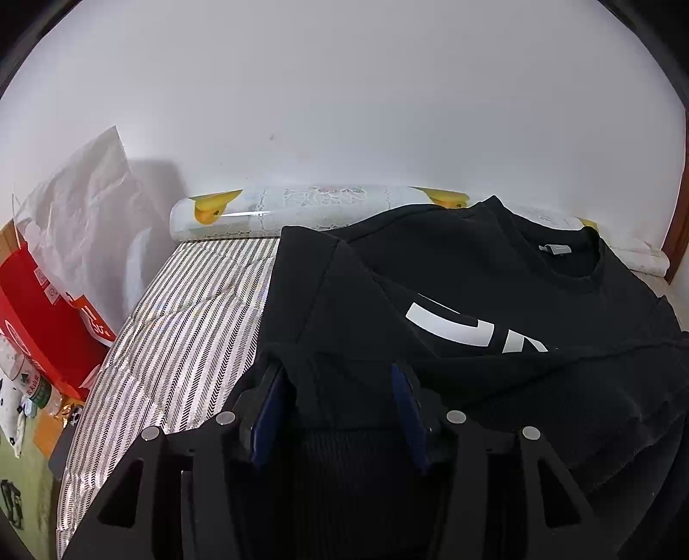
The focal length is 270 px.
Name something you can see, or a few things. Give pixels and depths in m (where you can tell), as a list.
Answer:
- red box (39, 319)
- rolled patterned sheet (302, 211): 0.244 m
- black sweatshirt (487, 276): 0.185 m

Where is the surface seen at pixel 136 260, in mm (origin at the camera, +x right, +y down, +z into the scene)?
(-251, -47, 251)

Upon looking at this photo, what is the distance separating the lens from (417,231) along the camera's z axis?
0.673 feet

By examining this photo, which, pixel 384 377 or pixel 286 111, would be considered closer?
pixel 384 377

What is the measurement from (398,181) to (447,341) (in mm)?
205

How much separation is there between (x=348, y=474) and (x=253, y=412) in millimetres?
55

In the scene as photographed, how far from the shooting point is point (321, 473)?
99 mm

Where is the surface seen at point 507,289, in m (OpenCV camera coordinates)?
(0.131, -0.008, 0.179)

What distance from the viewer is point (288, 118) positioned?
0.23 metres

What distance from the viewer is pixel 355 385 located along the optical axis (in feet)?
0.42

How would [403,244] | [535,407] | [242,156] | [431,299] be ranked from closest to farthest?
[535,407] → [431,299] → [403,244] → [242,156]

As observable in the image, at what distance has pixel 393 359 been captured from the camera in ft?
0.44

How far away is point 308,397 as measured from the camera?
0.12m

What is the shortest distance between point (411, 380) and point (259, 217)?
0.21 metres

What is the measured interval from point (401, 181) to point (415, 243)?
0.12 metres

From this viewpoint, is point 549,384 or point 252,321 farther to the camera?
point 252,321

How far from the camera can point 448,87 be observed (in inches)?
7.69

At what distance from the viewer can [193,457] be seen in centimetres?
5.9
